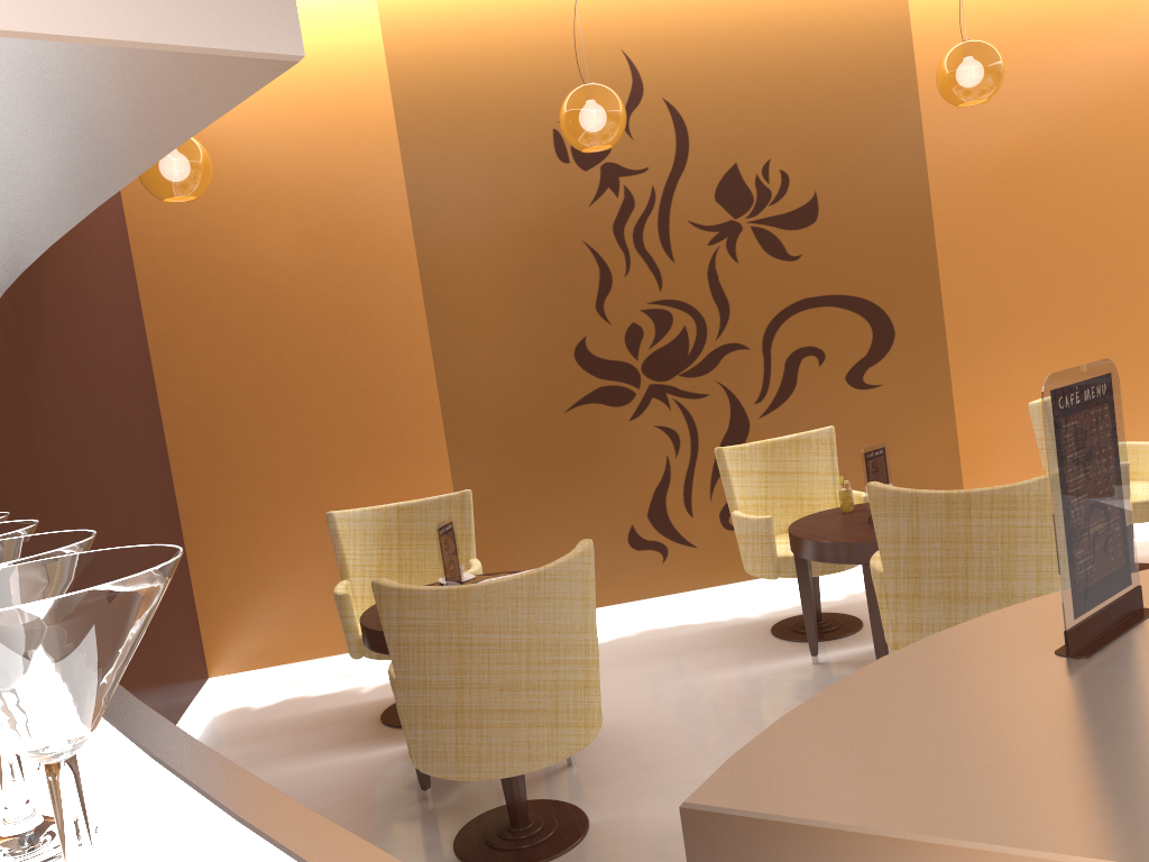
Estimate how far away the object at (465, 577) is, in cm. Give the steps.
Edge pixels: (438, 583), (476, 574)
Real size ≈ 17.4 cm
Size in the image = √((476 - 438)² + (583 - 574)²) = 39 px
Focal length ≈ 1000 px
Depth = focal length · real size / size in the image = 1000 · 17.4 / 39 = 446.2 cm
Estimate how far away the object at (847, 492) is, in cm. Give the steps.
Edge pixels: (841, 475), (846, 513)
Real size ≈ 18.0 cm
Size in the image = √((846 - 841)² + (513 - 475)²) = 38 px
Depth = focal length · real size / size in the image = 1000 · 18.0 / 38 = 473.7 cm
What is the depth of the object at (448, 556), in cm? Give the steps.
Edge pixels: (445, 522), (455, 584)
Real size ≈ 26.2 cm
Size in the image = √((455 - 445)² + (584 - 522)²) = 63 px
Depth = focal length · real size / size in the image = 1000 · 26.2 / 63 = 415.9 cm
